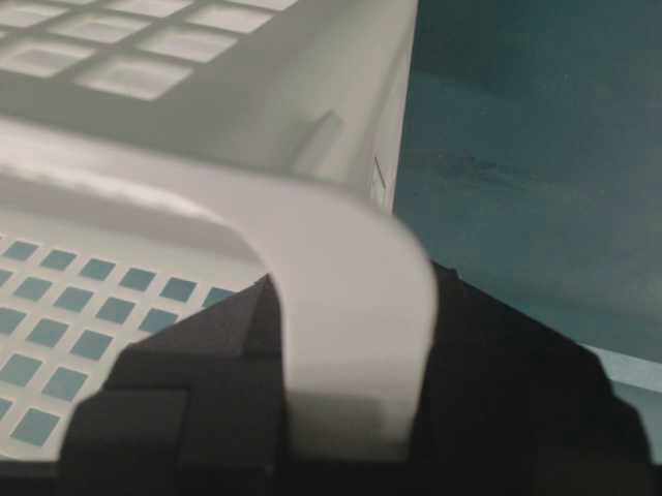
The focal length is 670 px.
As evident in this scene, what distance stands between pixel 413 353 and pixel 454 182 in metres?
0.14

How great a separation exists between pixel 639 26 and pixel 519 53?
31 millimetres

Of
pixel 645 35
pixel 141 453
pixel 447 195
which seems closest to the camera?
pixel 141 453

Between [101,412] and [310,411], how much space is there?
2.7 cm

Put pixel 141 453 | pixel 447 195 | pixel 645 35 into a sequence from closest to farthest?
pixel 141 453
pixel 645 35
pixel 447 195

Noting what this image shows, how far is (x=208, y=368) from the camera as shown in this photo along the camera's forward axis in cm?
9.3

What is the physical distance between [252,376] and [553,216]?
0.15m

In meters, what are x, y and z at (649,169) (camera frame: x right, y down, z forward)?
(0.095, -0.026, 0.198)

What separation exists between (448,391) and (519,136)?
13.2 centimetres

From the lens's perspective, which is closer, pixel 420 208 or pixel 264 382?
pixel 264 382

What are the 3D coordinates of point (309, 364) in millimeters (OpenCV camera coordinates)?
(-2, 14, 90)

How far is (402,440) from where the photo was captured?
3.66 inches

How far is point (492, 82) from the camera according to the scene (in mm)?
199

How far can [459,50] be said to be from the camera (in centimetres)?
19.7

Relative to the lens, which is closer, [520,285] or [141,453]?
[141,453]

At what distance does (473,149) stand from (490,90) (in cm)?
2.0

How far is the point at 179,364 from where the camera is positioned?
0.09m

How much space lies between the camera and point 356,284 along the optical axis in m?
0.09

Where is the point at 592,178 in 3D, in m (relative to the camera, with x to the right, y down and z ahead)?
(0.081, -0.024, 0.204)

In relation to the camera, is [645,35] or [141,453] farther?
[645,35]

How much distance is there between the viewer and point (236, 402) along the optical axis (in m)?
0.09

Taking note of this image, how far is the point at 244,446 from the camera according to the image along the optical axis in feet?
0.27

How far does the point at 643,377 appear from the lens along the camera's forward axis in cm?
23.4
